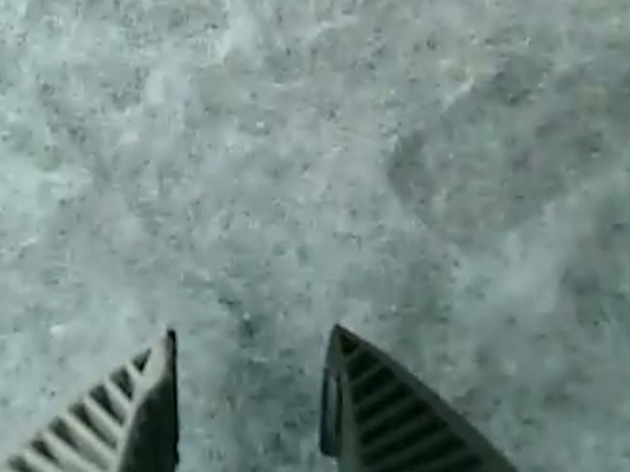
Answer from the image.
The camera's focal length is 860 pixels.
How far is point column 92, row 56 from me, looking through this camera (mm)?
In this image, the depth of point column 92, row 56 is roughly 164 mm.

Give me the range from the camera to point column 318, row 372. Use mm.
Point column 318, row 372 appears at a camera distance of 146 mm.

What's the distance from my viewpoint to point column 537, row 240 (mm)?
Relative to the camera, point column 537, row 240 sits at a depth of 152 mm.

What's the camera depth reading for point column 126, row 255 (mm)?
Along the camera's viewing axis, point column 126, row 255 is 152 mm out.

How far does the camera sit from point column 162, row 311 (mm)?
The camera sees point column 162, row 311 at a depth of 149 mm.

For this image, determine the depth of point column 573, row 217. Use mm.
The estimated depth of point column 573, row 217 from the camera is 153 mm.

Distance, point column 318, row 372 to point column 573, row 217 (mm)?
Taking depth into account, point column 318, row 372 and point column 573, row 217 are 52 mm apart.

